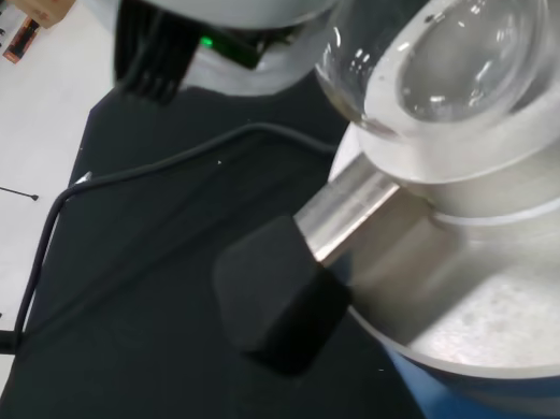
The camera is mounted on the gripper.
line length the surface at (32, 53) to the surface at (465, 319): 488.2 centimeters.
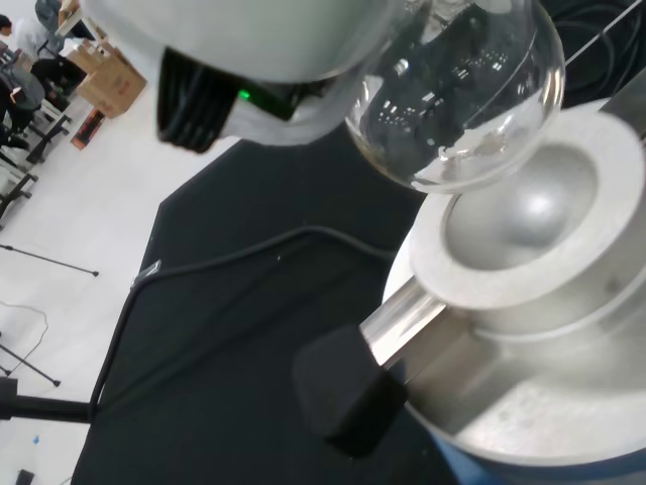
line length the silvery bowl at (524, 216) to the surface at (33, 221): 469.6 centimeters.
